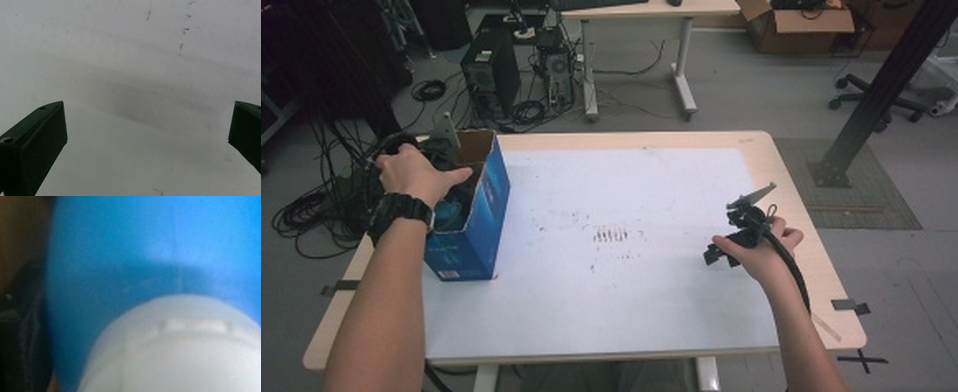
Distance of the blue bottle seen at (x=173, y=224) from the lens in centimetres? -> approx. 7 cm
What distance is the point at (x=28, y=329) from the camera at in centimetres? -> approx. 7 cm
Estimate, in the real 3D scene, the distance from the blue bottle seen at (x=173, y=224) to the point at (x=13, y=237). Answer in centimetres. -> approx. 4 cm
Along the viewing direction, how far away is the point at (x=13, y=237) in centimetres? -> approx. 8 cm
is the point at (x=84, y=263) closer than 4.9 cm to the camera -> nope
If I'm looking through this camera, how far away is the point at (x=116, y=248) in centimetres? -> approx. 7 cm
